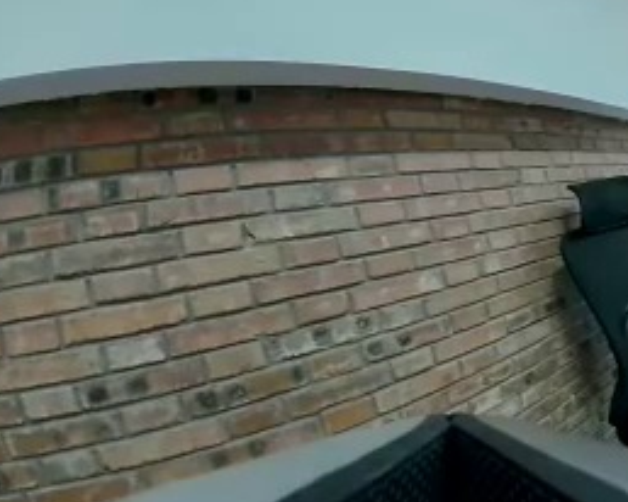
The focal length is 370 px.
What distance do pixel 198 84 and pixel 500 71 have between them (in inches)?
27.25

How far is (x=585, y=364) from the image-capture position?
948 millimetres

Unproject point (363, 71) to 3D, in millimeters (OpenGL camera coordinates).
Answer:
(86, 364, -699)

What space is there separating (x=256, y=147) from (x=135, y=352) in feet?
1.485

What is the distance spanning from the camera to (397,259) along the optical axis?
2.692 ft

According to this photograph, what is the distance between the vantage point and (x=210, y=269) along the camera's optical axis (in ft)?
2.368

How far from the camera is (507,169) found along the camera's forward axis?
0.928 metres

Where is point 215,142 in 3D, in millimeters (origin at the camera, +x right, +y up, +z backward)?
(-202, 213, -741)

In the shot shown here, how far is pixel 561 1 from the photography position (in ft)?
2.931

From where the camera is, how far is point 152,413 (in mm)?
669

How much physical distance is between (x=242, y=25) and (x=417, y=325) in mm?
716

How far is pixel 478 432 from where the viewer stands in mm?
89

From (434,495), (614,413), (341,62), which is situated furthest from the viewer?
(614,413)

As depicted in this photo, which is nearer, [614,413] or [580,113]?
[614,413]

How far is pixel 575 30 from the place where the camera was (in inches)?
35.18

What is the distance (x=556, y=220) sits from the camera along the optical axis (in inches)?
38.04

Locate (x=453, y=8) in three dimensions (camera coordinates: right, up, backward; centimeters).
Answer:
(30.8, 60.5, -75.2)

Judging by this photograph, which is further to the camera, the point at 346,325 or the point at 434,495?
the point at 346,325

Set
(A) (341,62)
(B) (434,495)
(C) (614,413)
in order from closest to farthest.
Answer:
(B) (434,495), (A) (341,62), (C) (614,413)

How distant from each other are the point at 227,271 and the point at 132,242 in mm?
183

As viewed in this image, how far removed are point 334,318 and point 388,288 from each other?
0.455ft

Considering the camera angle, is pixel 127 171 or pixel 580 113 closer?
pixel 127 171

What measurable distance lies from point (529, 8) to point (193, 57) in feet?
3.113
